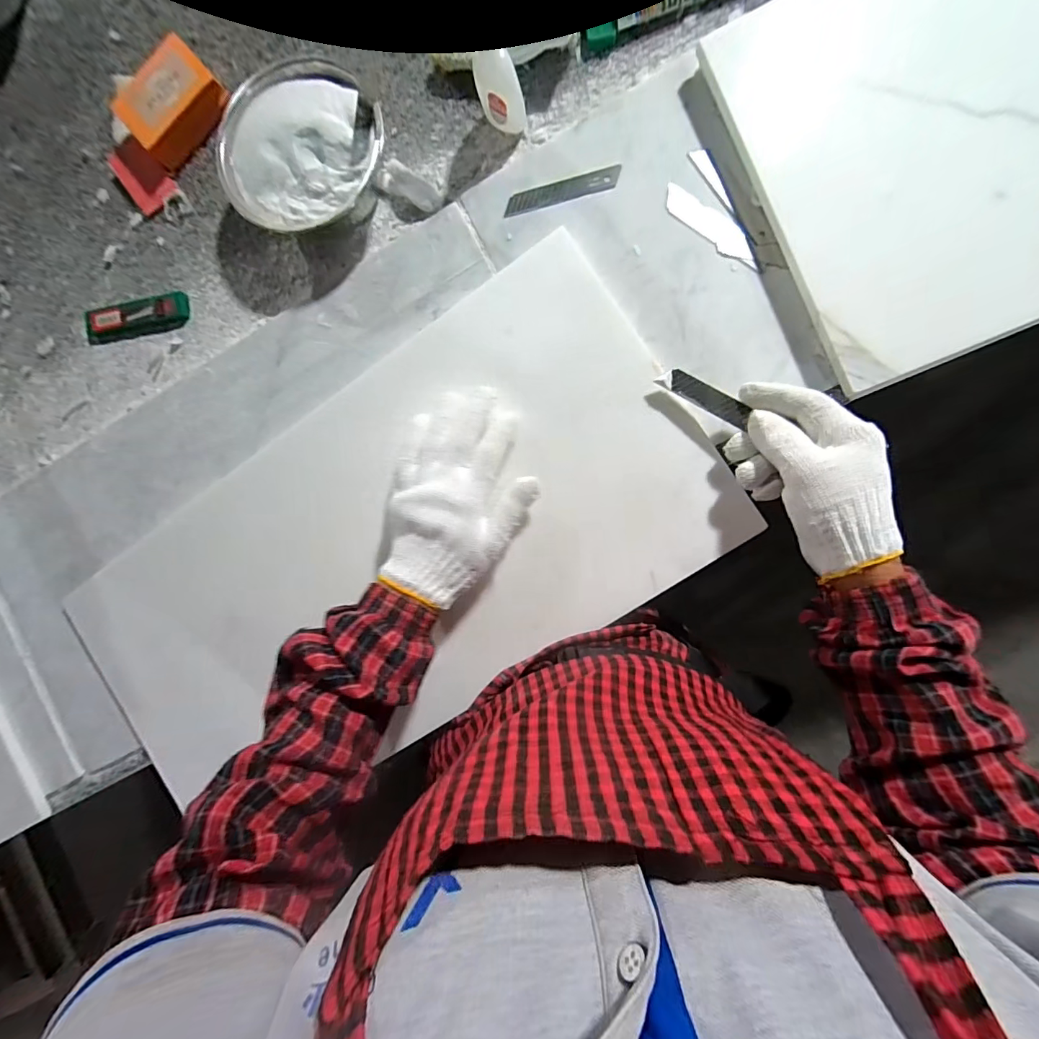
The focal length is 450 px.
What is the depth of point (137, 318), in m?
0.446
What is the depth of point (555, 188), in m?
0.390
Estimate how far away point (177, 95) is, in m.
0.408
